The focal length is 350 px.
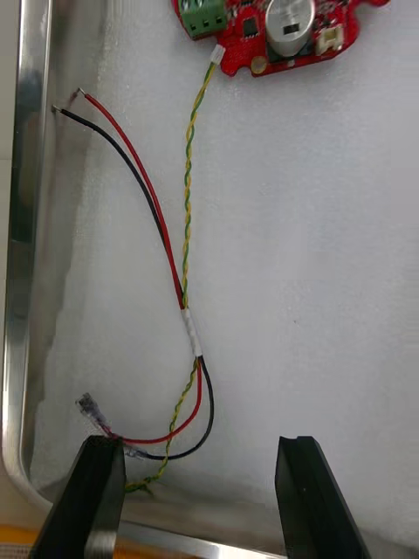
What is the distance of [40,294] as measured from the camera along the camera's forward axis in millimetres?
149

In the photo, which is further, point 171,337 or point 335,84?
point 171,337

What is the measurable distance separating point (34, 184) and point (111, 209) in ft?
0.113

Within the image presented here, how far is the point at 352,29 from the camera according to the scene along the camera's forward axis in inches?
4.83

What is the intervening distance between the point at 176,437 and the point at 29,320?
96 millimetres

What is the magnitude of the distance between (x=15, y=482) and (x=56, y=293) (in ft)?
0.312

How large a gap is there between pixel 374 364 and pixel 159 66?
16.5cm

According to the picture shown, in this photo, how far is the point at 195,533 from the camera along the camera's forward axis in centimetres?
17.0

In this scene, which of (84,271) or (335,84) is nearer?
(335,84)

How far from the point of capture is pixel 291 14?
112mm

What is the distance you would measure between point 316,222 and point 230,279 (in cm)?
4.5

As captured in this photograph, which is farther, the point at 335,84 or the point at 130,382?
the point at 130,382

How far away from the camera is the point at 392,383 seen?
0.548 feet

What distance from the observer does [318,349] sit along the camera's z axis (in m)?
0.165

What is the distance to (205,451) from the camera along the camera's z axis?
0.598 feet

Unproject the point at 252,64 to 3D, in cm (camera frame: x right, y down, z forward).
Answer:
(2.0, -8.5, 13.4)

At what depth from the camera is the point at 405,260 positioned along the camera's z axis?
152 mm

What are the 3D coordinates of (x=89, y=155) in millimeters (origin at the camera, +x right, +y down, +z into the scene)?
(-50, -55, 152)

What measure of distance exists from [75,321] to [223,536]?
0.427 feet

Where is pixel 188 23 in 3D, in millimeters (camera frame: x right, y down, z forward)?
(-5, -96, 128)

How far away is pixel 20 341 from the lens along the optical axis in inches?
5.85
